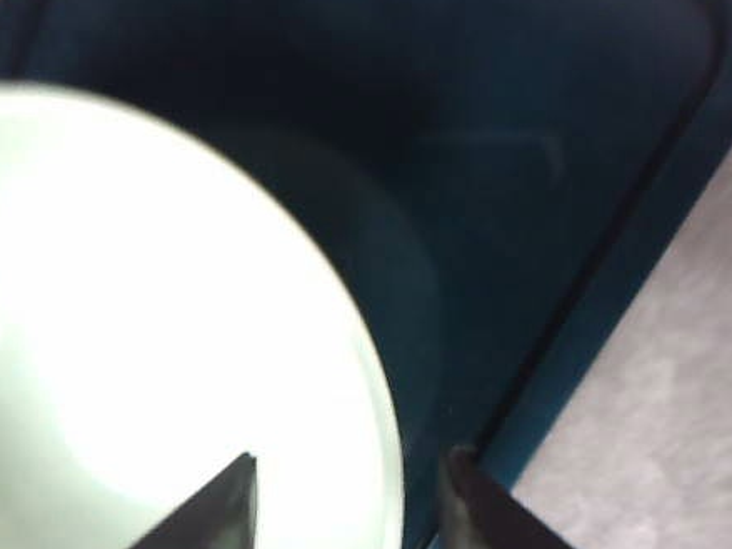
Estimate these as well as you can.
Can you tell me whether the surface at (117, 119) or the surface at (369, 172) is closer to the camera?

the surface at (117, 119)

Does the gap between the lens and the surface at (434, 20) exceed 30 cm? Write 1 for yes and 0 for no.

0

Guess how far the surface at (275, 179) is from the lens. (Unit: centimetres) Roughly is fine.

17 cm

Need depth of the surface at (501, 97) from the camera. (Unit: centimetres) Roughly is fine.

16 cm

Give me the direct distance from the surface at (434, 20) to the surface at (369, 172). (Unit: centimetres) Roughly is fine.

3 cm

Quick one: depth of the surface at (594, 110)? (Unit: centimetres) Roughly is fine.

16 cm

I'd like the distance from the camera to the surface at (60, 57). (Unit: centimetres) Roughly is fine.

18 cm

